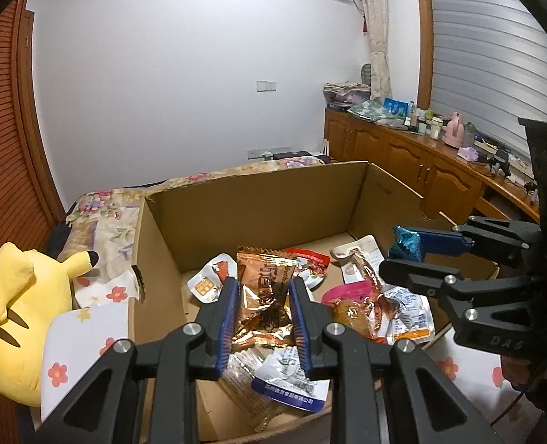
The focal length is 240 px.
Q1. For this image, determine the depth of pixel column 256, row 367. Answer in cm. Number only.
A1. 18.3

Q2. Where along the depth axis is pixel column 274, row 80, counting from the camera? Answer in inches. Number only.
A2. 66.1

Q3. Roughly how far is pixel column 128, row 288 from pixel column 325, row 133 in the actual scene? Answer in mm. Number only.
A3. 2064

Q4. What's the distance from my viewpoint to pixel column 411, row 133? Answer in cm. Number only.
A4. 134.4

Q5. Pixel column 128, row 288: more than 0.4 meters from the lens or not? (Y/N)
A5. Y.

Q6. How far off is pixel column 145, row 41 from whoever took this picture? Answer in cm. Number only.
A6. 112.2

